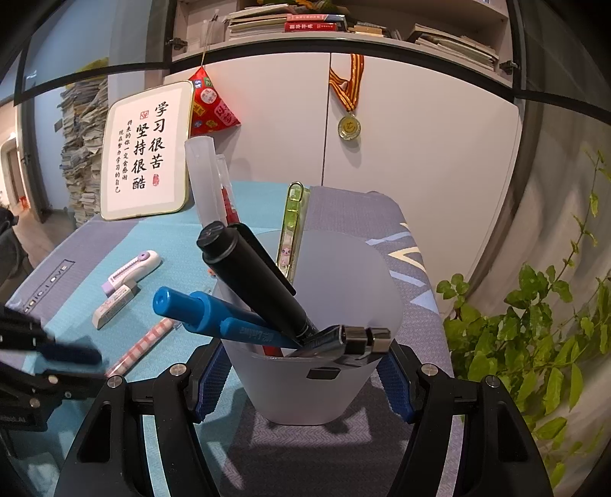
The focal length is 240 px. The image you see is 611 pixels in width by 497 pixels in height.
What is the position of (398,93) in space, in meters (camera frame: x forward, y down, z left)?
(0.413, -0.390, -0.222)

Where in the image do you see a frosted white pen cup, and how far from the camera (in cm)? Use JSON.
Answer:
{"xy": [336, 306], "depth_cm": 13.2}

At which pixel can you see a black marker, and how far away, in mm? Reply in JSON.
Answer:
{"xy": [252, 275], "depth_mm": 53}

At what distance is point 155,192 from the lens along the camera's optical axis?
31.7 cm

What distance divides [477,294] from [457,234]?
0.288 m

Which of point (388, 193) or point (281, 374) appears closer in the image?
point (281, 374)

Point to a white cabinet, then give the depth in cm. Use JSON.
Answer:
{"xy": [401, 134], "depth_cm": 47.2}

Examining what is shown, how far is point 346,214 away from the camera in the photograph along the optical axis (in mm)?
342

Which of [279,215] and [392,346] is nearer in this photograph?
[392,346]

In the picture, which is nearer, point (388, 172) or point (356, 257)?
point (356, 257)

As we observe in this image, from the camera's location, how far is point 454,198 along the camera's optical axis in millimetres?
522

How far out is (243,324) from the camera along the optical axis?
61mm

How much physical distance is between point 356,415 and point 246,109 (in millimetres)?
651

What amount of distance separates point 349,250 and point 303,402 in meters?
0.078

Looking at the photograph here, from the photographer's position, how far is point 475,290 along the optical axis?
0.687 meters

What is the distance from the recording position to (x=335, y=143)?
528 mm

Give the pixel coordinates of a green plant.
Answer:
[535,325]

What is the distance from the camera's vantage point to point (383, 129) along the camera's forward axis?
47.8 centimetres

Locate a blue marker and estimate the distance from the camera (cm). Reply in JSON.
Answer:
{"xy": [214, 315], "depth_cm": 5.3}

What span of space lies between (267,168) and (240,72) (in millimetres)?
286

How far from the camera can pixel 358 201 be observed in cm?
38.7

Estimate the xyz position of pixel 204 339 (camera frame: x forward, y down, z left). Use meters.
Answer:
(0.165, 0.061, 0.077)
